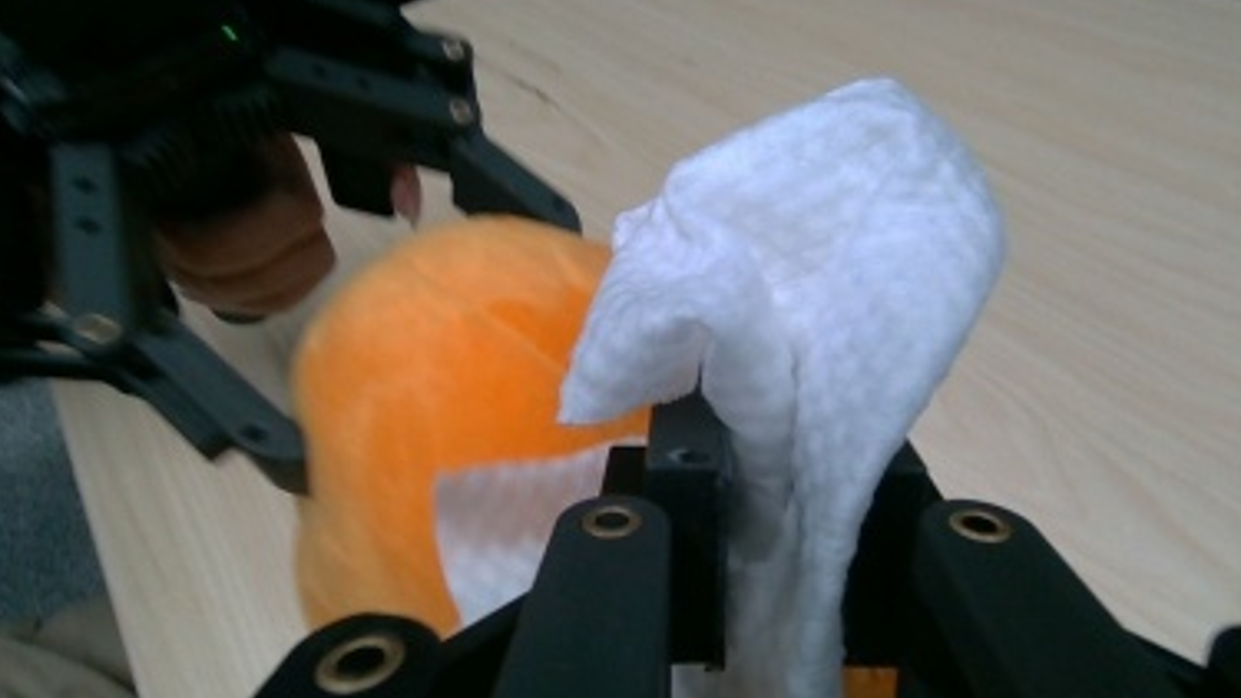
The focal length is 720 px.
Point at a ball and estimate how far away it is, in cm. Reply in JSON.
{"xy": [412, 388], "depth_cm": 10.5}
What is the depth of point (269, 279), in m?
0.205
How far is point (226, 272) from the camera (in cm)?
19.4
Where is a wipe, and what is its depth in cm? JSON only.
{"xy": [809, 319], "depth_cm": 8.2}
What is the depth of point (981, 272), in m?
0.077
